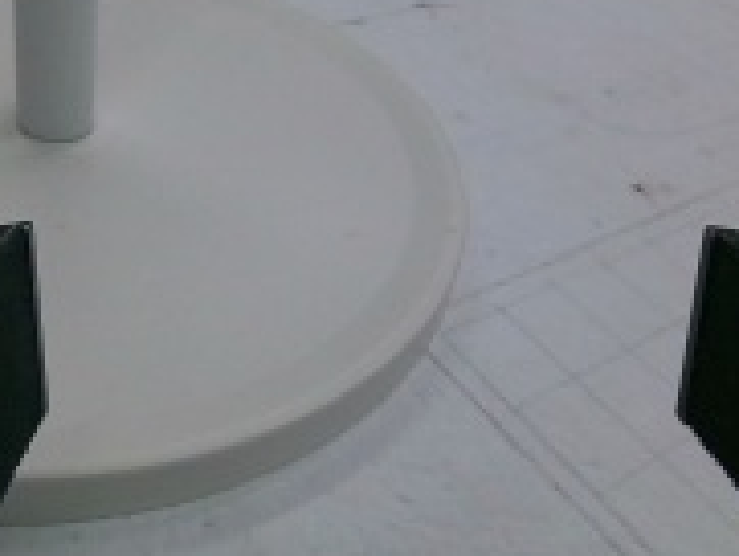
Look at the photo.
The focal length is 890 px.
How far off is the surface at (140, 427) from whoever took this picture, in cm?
Around 15.4 cm.

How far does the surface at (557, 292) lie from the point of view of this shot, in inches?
That's 8.9 in.

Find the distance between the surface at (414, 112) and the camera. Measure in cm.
I'd say 25.5 cm.

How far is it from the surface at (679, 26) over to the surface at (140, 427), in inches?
The distance is about 12.1 in.

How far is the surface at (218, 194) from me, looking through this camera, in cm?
Somewhere near 20.8 cm.

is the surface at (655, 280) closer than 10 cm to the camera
No.

